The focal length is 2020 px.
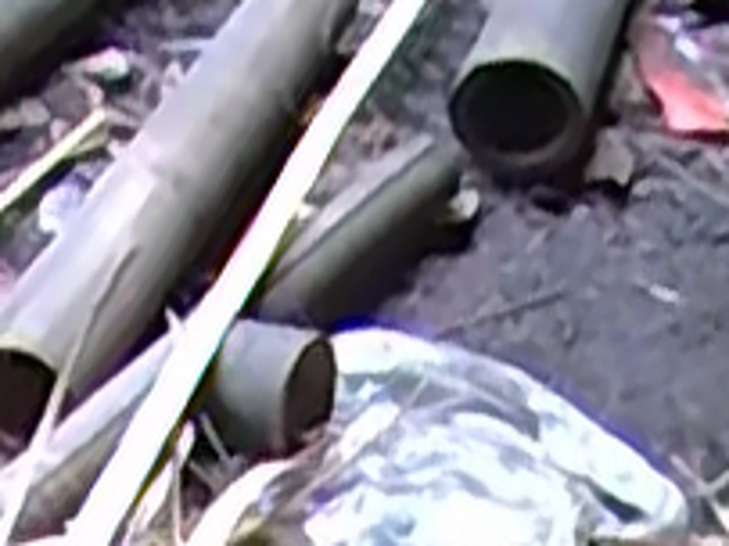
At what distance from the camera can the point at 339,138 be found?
1.247 meters

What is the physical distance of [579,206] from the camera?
1.219 metres

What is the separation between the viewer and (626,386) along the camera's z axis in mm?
1060

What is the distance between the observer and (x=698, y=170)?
1.282m

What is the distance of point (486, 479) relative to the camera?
3.268 feet

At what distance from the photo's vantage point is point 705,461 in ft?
3.390

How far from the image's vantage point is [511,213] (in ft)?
3.966

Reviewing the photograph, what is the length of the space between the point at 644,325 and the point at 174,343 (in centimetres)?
27.8

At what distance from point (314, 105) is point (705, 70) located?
0.306 m

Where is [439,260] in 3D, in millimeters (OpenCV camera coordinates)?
(44, -7, 1179)

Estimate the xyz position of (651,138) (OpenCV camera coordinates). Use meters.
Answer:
(0.188, -0.088, 1.316)

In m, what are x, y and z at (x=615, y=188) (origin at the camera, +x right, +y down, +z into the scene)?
(0.155, -0.052, 1.244)

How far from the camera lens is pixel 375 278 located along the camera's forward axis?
1153 mm

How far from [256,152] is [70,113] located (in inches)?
6.87

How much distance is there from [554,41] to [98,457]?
45.2 centimetres

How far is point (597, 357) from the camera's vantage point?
1091 mm
